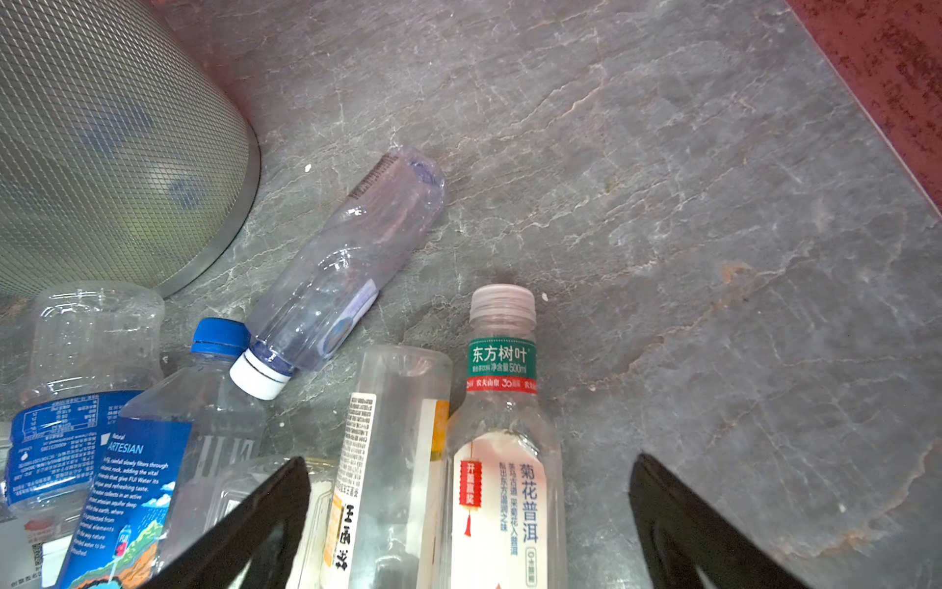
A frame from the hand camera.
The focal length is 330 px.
- In a coordinate system for this image where y increases upward, would the green-collared bottle at (x=502, y=548) get a higher y value than the white cap at (x=256, y=379)?
- no
- Counting pixel rows from the top of the image, which of the green-collared bottle at (x=502, y=548) or the white cap at (x=256, y=379) has the lower row index?
- the white cap
- A robot computes the horizontal offset from the green-collared bottle at (x=502, y=548) to the white cap at (x=256, y=379) in image pixels, with x increasing rightward. Is that offset positive or negative?
- negative
- When shrinking the frame from the left edge only, which survives the crop longest, the green-collared bottle at (x=502, y=548) or the blue-labelled bottle at (x=305, y=315)?
- the green-collared bottle
- To keep a napkin apart from the white cap at (x=256, y=379), which side of the photo, right or left, should it be placed on?
- right
